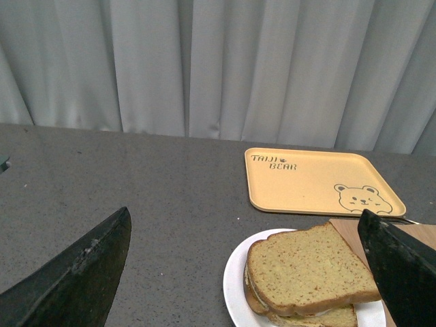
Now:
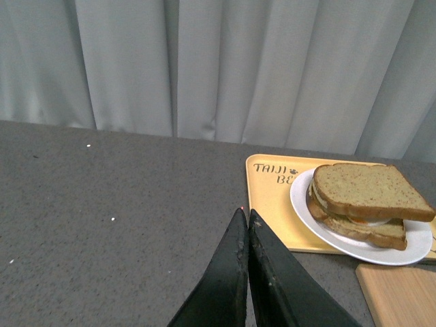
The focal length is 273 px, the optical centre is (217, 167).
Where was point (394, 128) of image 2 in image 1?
[363, 125]
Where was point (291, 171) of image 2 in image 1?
[281, 160]
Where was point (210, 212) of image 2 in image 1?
[218, 188]
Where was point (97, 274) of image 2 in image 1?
[139, 227]
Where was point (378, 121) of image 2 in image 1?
[351, 119]
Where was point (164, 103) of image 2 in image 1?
[178, 108]
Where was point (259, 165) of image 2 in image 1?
[255, 156]
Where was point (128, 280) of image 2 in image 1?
[162, 230]
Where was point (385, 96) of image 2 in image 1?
[354, 99]
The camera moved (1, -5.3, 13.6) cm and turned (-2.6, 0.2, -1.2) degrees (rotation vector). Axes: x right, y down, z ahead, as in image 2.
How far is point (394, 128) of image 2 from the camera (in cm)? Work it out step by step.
Match in image 1: (363, 125)
Lens distortion: small
With the camera's turn undone = (363, 125) rotated by (2.6, -0.2, 1.2) degrees = (364, 115)
Parallax in x = 364 - 394 = -30 px
Pixels from centre = 364 - 217 = 147 px
Depth = (focal length · move right - pixels from centre · move ahead) / parallax = (273 · 1 - 147 · 13.6) / (-30) = (273 - 1999.2) / (-30) = -1726.2 / (-30) = 57.5 cm
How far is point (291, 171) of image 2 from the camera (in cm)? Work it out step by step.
Match in image 1: (281, 160)
Lens distortion: small
With the camera's turn undone = (281, 160) rotated by (2.6, -0.2, 1.2) degrees = (280, 149)
Parallax in y = 149 - 171 = -22 px
Pixels from centre = 149 - 167 = -18 px
Depth = (focal length · move down - pixels from centre · move ahead) / parallax = (273 · (-5.3) - (-18) · 13.6) / (-22) = (-1446.9 - (-244.8)) / (-22) = -1202.1 / (-22) = 54.6 cm
